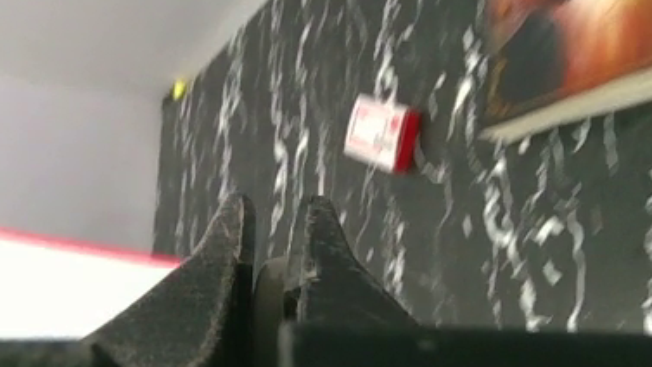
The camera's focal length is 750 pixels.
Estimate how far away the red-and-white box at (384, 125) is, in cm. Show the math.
True size: about 4.2 cm
Opposite edges: (375, 165), (390, 102)
Size in the image = sqrt((390 - 375)^2 + (165 - 102)^2) = 65 px
Distance = focal length * true size / size in the image = 750 * 4.2 / 65 = 48.5 cm
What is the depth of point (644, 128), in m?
0.322
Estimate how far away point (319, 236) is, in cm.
11.7
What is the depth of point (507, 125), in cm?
37.5
